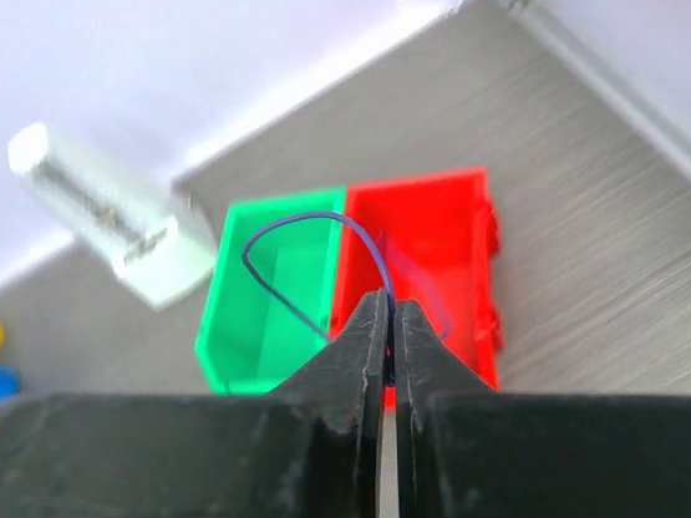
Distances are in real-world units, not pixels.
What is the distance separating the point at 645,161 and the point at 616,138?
0.118 feet

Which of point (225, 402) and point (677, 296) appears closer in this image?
point (225, 402)

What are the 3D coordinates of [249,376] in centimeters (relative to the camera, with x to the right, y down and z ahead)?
(-8.6, 10.7, 50.3)

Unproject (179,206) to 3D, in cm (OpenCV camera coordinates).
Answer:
(-17.5, -5.7, 59.6)

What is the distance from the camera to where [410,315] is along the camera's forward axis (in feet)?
0.414

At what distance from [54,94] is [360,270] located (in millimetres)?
398

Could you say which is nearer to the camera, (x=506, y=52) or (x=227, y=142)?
(x=506, y=52)

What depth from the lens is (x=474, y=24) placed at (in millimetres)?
611

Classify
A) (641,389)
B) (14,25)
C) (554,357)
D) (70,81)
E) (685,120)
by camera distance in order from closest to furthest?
(641,389) < (554,357) < (685,120) < (14,25) < (70,81)

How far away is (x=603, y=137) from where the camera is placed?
1.556 feet

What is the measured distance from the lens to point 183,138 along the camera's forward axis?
0.686 meters

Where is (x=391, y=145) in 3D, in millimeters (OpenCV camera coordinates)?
(51, -123, 577)

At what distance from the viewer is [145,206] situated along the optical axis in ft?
1.773

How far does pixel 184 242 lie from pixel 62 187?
0.119m

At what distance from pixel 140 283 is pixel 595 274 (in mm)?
442

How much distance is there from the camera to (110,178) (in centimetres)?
51.6

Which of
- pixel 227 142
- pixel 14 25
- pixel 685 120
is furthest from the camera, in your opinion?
pixel 227 142

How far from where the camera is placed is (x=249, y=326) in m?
0.510

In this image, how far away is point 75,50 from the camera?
571mm

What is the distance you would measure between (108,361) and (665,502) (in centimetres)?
64.0

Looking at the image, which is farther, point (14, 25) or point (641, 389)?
point (14, 25)

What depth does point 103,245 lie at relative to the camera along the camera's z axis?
54.5 centimetres

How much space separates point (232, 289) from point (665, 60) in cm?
44.1
